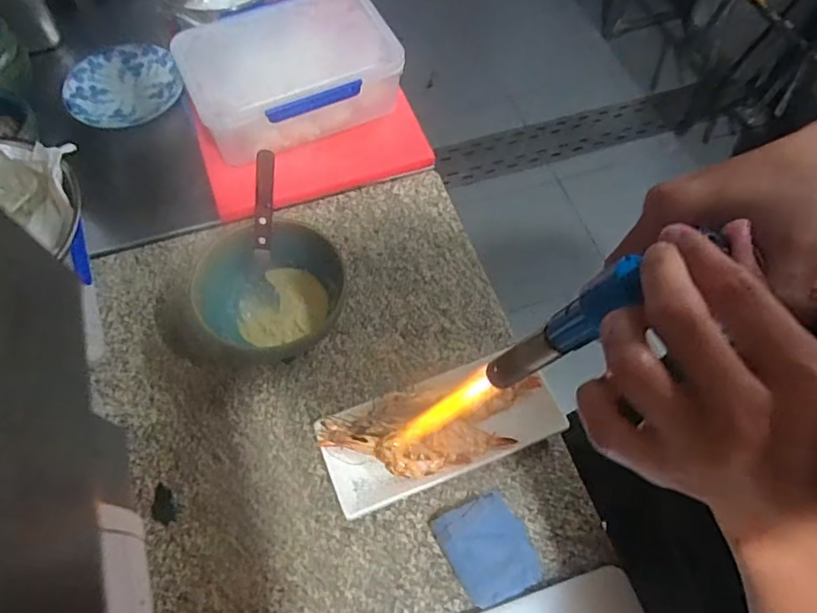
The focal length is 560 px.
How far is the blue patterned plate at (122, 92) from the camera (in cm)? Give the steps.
Edges: (61, 87), (183, 87)
Actual span ≈ 16.5 cm
Apparent span = 183 − 61 = 122 px
Depth = focal length × actual span / apparent span = 560 × 16.5 / 122 = 75.7 cm
